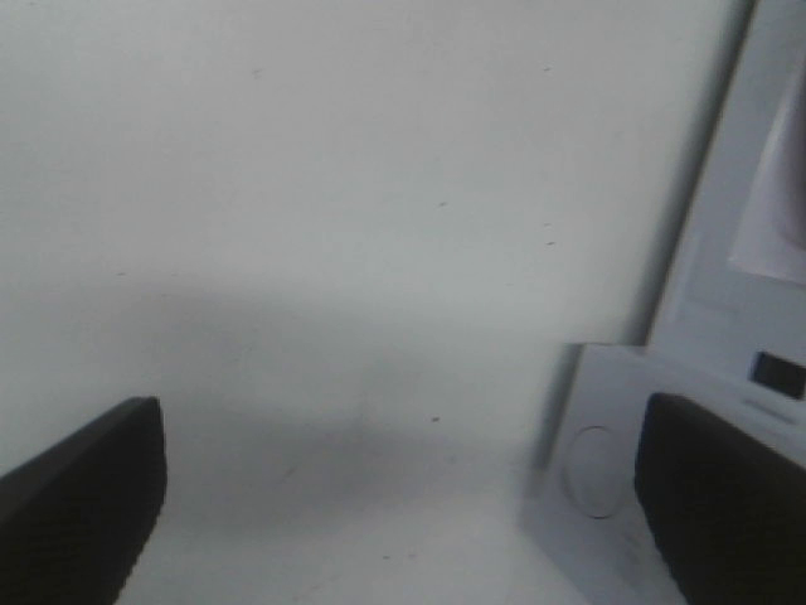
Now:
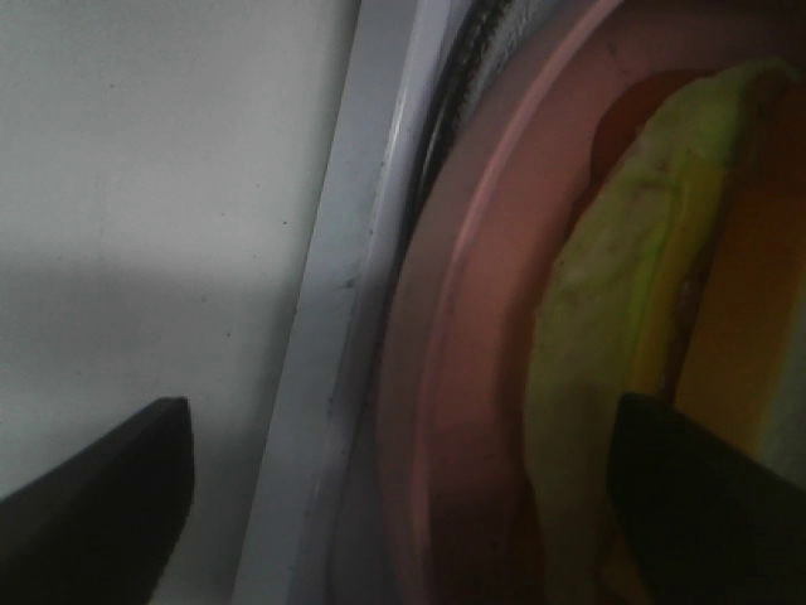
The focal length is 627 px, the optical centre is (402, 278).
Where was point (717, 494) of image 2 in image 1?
on the gripper
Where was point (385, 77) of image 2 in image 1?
out of view
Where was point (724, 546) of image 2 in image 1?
on the gripper
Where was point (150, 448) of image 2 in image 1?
on the gripper
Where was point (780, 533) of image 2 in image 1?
on the gripper
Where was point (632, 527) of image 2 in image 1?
on the gripper
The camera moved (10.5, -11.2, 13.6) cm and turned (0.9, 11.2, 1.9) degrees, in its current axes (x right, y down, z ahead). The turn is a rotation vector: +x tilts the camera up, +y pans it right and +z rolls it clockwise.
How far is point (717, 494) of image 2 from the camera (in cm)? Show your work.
Match in image 1: it moves with the camera, so can't triangulate
Estimated depth ≈ 8.7 cm
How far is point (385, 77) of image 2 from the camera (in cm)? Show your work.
Match in image 1: out of view, so can't triangulate
Estimated depth ≈ 14.4 cm
